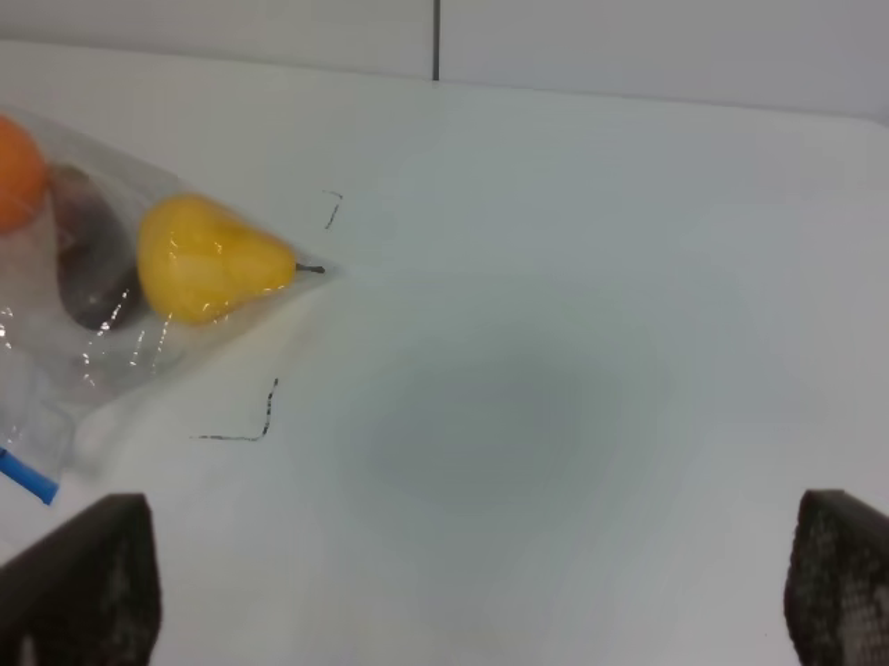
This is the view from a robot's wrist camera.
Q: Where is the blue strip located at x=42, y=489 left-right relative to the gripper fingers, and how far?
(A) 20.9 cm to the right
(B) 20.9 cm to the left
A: (B)
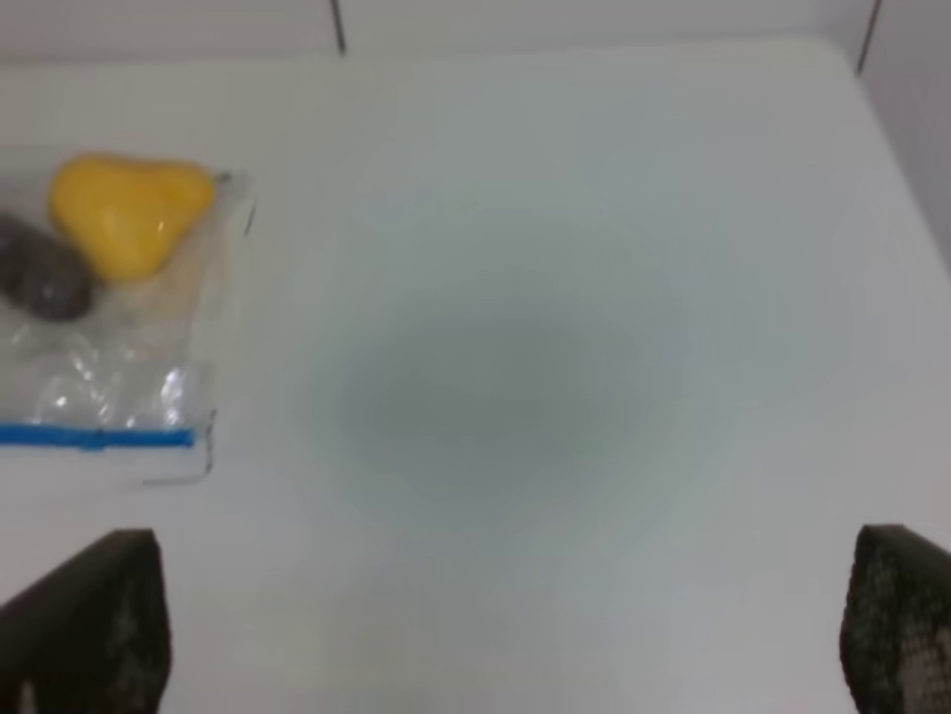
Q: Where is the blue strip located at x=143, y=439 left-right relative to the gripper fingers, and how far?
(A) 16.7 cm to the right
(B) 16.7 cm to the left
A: (B)
